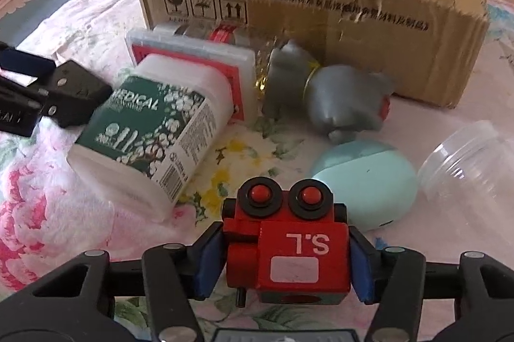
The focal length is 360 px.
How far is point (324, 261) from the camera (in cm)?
11.5
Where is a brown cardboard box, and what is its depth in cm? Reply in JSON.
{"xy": [419, 27], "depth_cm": 19.5}
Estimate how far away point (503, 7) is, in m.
0.358
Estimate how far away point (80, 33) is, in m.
0.301
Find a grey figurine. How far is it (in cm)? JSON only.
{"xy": [344, 102], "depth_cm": 18.8}
